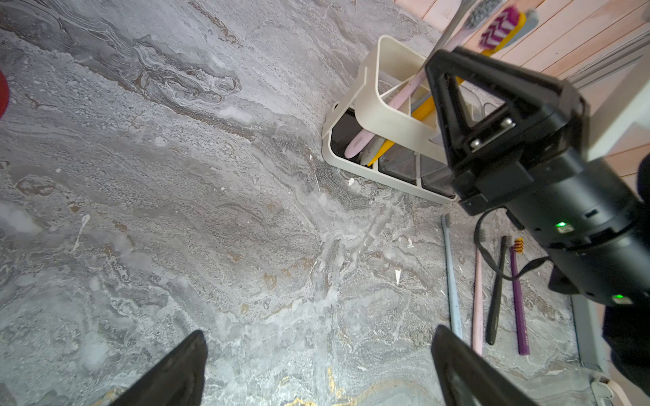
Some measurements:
side-to-side offset of the holder at (387, 115) from fingertips
(in centimetres)
6 right
Advance the TCP 7.8 centimetres along its approach direction: would it remain short of the holder at (387, 115)? Reply YES or NO.
YES
